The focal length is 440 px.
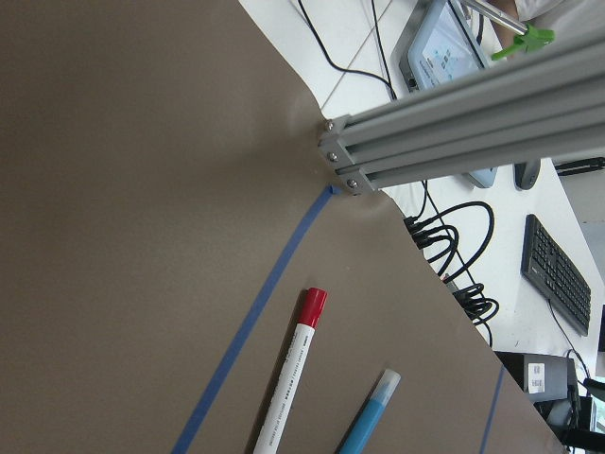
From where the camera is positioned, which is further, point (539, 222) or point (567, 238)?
point (567, 238)

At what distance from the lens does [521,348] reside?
90.9 centimetres

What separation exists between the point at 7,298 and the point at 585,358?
1.373m

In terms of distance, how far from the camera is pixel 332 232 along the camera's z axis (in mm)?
386

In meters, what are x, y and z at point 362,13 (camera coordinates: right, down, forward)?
(0.085, -0.306, 0.625)

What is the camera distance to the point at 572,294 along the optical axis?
1.106 metres

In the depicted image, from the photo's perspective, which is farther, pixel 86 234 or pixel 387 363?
pixel 387 363

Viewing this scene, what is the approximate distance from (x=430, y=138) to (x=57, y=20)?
0.811ft

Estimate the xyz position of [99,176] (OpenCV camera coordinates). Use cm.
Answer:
(-11.7, -3.0, 25.4)

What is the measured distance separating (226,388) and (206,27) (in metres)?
0.253

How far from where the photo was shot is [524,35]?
0.826 metres

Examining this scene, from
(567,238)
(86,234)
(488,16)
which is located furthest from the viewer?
(567,238)

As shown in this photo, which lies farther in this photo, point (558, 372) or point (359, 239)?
point (558, 372)

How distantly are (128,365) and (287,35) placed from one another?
1.358 feet

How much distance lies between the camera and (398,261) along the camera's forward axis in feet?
1.481

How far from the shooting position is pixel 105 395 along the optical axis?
24.7 centimetres

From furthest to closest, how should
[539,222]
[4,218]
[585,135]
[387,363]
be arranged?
1. [539,222]
2. [387,363]
3. [585,135]
4. [4,218]

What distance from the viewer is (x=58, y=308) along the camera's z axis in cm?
23.4

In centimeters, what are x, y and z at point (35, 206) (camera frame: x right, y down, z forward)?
(-14.1, -1.2, 23.0)

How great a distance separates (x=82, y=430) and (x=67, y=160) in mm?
149

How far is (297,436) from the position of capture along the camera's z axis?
1.123 feet

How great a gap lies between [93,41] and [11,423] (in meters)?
0.212

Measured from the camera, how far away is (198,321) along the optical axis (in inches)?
11.43
